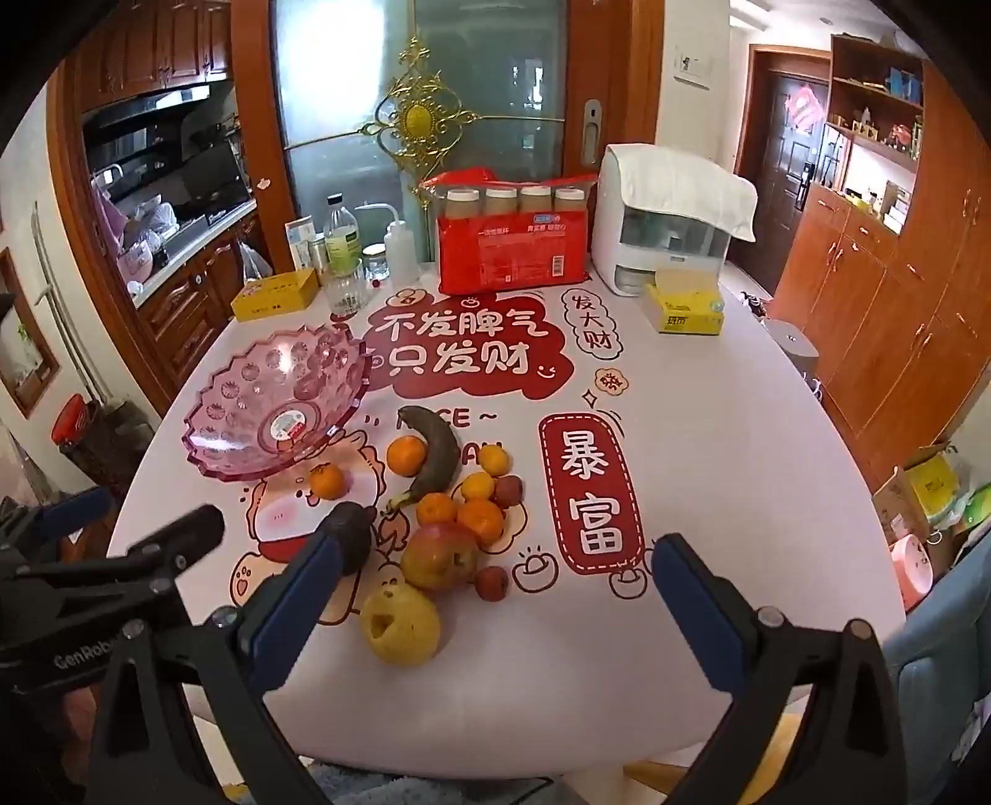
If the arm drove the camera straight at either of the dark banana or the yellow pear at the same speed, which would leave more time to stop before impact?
The dark banana
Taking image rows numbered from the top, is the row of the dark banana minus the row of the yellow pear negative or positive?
Negative
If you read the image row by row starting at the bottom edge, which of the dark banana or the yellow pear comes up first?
The yellow pear
